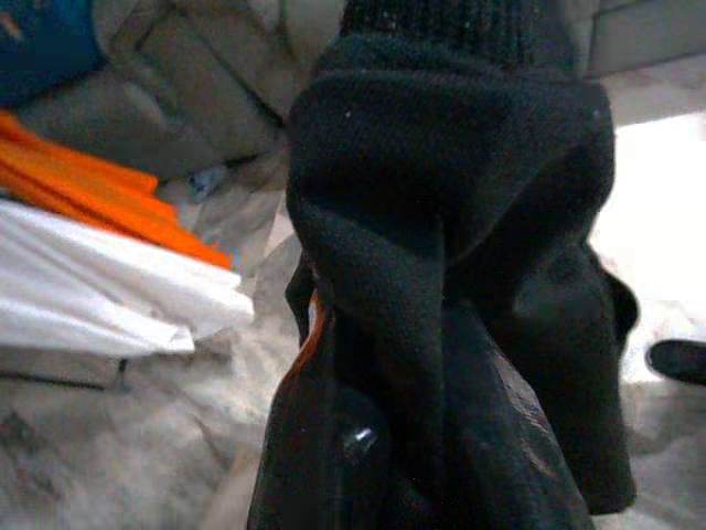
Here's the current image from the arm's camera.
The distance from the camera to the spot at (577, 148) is 6 centimetres.
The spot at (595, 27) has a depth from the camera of 85 centimetres.
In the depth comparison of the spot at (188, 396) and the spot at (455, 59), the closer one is the spot at (455, 59).
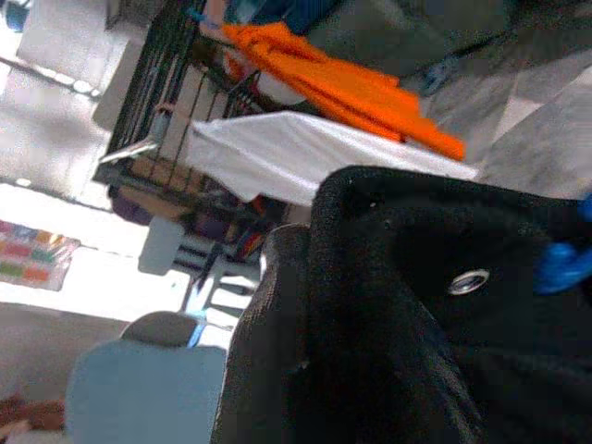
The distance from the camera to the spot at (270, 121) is 72 centimetres.
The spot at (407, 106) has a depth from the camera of 81 centimetres.
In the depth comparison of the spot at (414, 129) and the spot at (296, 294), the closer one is the spot at (296, 294).
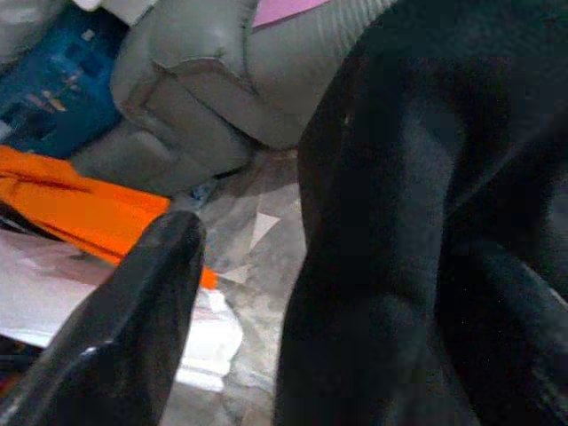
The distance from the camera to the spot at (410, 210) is 6 centimetres.
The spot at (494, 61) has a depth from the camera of 7 centimetres.
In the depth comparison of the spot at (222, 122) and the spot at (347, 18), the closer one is the spot at (347, 18).
